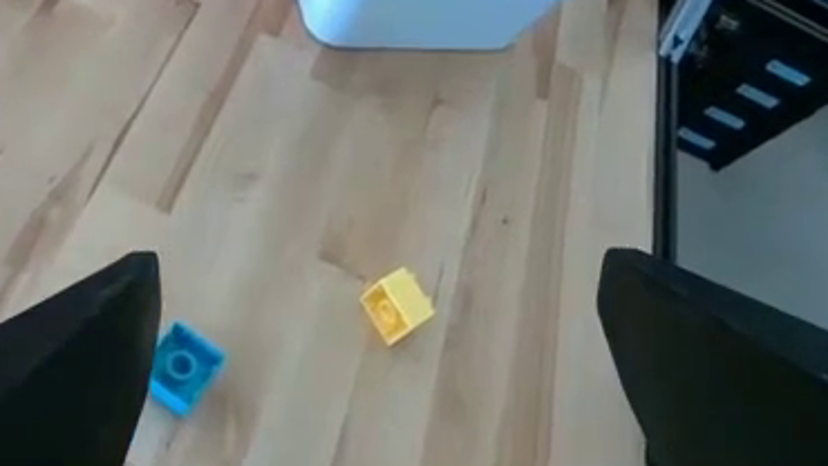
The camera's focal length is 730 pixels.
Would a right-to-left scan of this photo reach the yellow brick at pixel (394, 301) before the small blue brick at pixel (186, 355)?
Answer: yes
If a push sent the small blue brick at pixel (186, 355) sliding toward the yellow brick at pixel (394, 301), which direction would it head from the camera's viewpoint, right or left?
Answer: right
